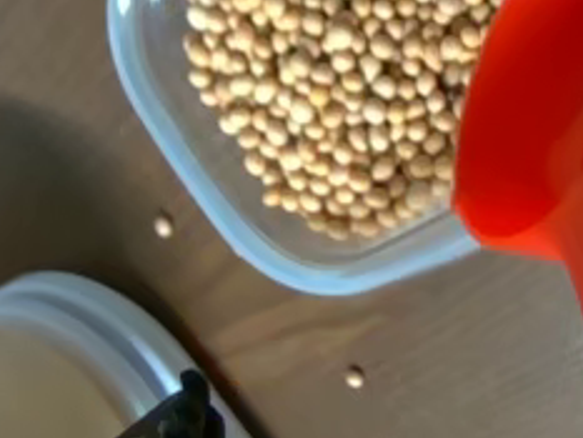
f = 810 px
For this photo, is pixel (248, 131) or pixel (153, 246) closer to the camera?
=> pixel (248, 131)
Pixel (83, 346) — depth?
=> 0.375 m
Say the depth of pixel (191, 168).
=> 0.245 m
